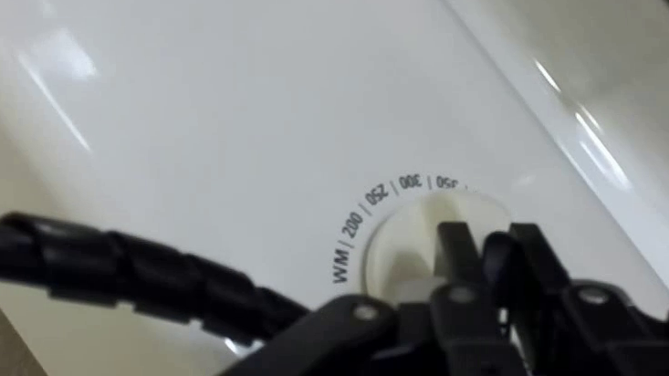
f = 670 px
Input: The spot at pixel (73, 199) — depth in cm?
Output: I'd estimate 16.8 cm.
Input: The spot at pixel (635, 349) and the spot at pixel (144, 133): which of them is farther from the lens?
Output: My answer is the spot at pixel (144, 133).
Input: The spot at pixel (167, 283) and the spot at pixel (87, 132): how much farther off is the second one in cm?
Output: 4.6 cm more distance.
